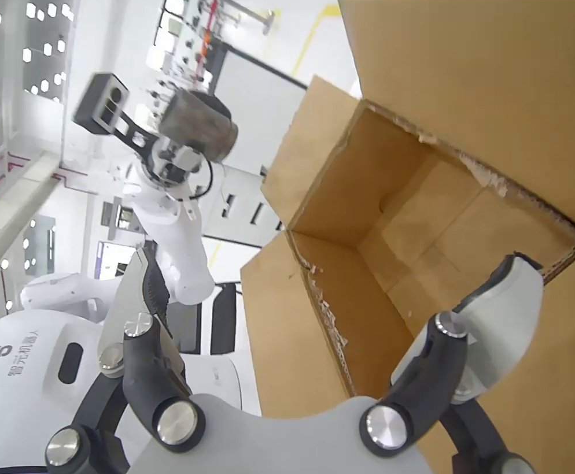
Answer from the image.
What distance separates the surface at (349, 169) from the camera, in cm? approx. 39.7 centimeters
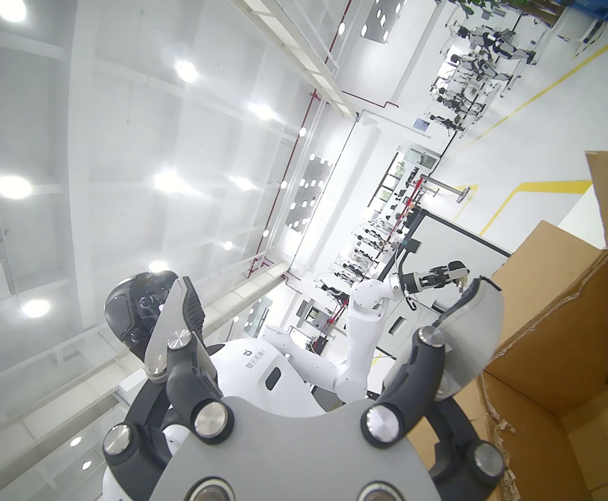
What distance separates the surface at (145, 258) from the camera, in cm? approx. 324.6 centimeters
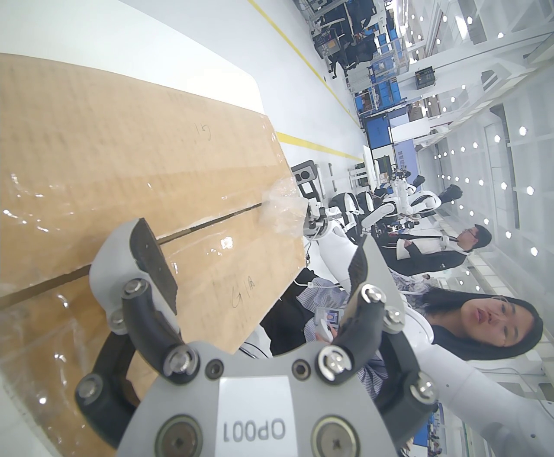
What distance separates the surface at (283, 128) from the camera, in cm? approx. 227.9 centimeters
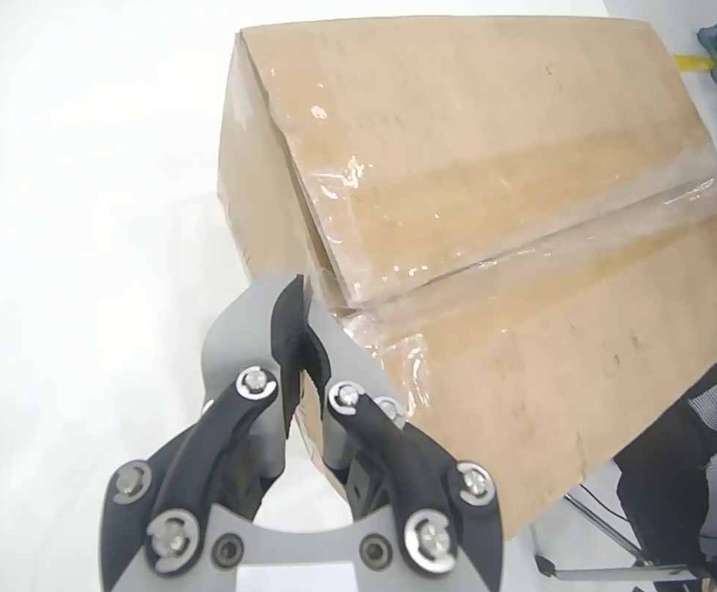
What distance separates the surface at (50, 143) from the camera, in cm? approx. 22.9 centimeters
